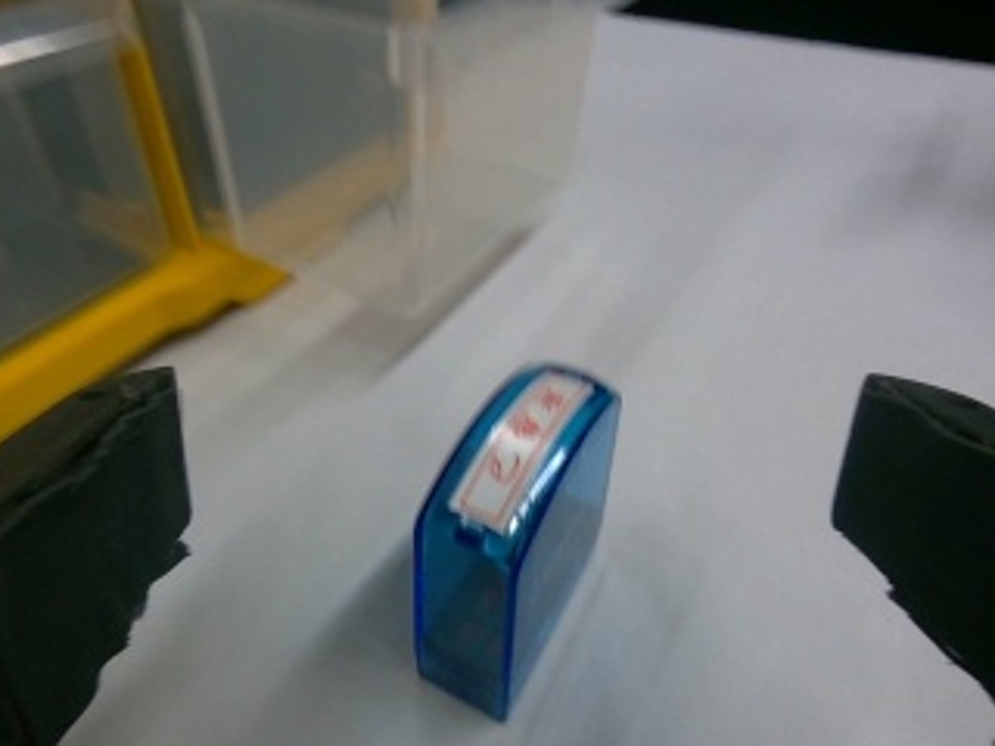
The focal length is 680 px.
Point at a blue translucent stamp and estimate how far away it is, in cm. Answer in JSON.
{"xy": [508, 520], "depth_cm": 10.6}
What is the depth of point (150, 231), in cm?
21.3
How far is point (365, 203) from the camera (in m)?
0.18
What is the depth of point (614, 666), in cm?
14.5
